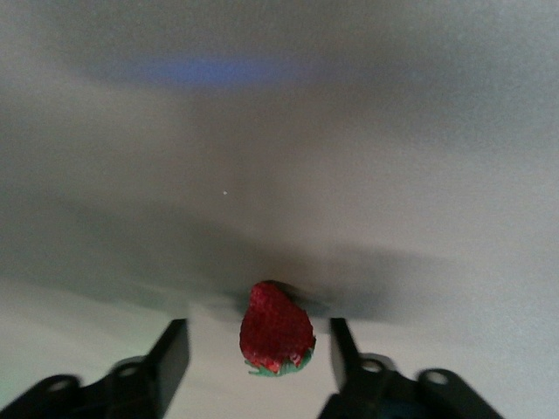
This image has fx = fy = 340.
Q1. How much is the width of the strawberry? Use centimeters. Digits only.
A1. 3.2

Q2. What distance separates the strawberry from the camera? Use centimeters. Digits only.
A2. 14.1

